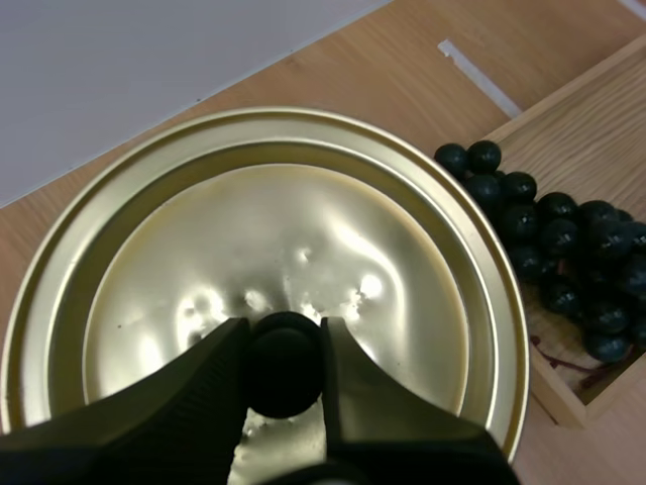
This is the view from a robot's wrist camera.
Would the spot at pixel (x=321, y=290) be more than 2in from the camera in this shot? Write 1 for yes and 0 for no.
1
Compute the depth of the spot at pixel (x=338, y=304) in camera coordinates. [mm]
approx. 154mm
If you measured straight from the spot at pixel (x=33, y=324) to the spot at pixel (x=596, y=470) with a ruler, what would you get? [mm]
approx. 282mm
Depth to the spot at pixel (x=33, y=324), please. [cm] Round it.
approx. 13cm
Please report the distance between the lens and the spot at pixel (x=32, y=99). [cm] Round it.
approx. 29cm
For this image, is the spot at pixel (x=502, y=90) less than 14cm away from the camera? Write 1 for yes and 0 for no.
0
